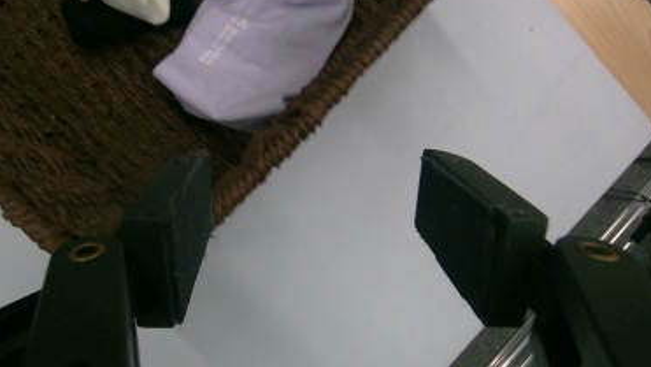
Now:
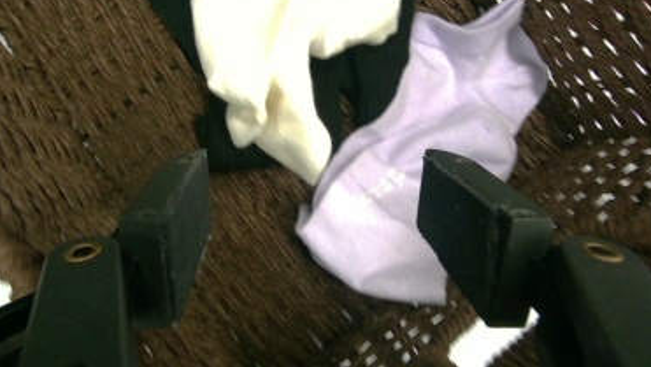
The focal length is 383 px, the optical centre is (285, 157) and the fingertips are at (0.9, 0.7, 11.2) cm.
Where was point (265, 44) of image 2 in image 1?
out of view
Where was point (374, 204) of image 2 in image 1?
[227, 49]
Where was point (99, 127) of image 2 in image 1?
out of view
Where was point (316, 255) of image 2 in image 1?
[182, 99]
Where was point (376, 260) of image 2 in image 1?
[232, 95]
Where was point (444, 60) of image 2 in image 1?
out of view
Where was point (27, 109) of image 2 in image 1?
out of view
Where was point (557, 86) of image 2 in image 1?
out of view
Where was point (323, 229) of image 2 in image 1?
[178, 70]
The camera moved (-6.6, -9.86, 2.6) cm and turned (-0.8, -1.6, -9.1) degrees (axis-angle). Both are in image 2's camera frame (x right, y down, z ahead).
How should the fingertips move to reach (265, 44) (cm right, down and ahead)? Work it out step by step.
In image 1: out of view, so can't triangulate
Depth ≈ 16.4 cm
Right of the camera = (x - centre x) · depth / focal length = (265 - 285) · 16.4 / 383 = -0.9 cm
Down from the camera = (y - centre y) · depth / focal length = (44 - 157) · 16.4 / 383 = -4.8 cm
Offset = (right, down, depth) - fingertips = (-0.9, -4.8, 16.4) - (0.9, 0.7, 11.2) = (-1.8, -5.5, 5.2) cm
Would the fingertips close on that exact spot? no
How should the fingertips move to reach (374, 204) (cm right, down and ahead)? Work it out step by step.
In image 1: (227, 49)
Lens distortion: small
With the camera's turn undone = (227, 49) rotated by (0.8, 1.6, 9.1) degrees = (256, 37)
Disparity in y = 37 - 204 = -167 px
Pixels from centre = 37 - 157 = -120 px
Depth = (focal length · move down - pixels from centre · move ahead) / disparity = (383 · (-9.86) - (-120) · 2.6) / (-167) = (-3776.38 - (-312)) / (-167) = -3464.38 / (-167) = 20.7 cm
Right of the camera = (x - centre x) · depth / focal length = (374 - 285) · 20.7 / 383 = 4.8 cm
Down from the camera = (y - centre y) · depth / focal length = (204 - 157) · 20.7 / 383 = 2.5 cm
Offset = (right, down, depth) - fingertips = (4.8, 2.5, 20.7) - (0.9, 0.7, 11.2) = (3.9, 1.8, 9.5) cm
Would the fingertips close on that exact spot? no
